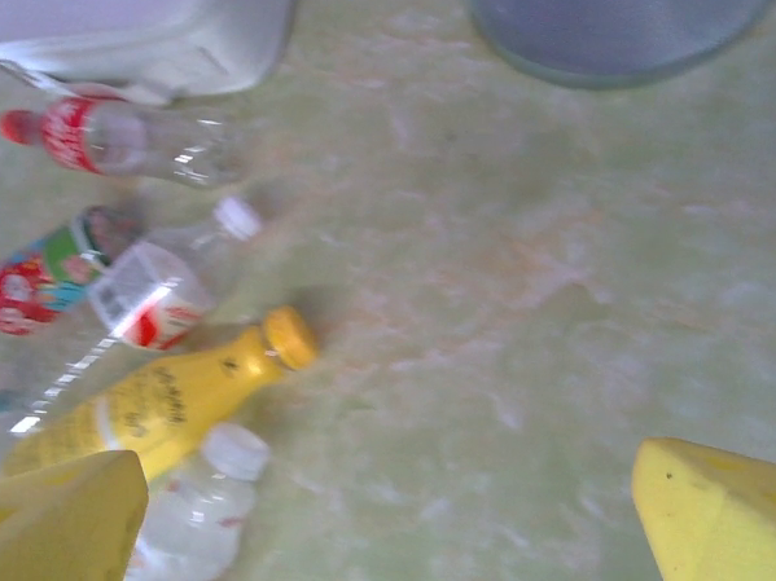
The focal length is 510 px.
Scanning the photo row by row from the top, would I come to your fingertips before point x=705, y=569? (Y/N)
Y.
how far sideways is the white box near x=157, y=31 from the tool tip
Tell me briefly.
It comes to 0.160 m to the left.
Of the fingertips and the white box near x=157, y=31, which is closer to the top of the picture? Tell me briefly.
The white box near x=157, y=31 is closer to the top edge than the fingertips.
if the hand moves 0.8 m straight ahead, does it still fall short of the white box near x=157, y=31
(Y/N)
N
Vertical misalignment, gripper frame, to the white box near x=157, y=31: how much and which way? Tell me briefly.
0.078 m up.
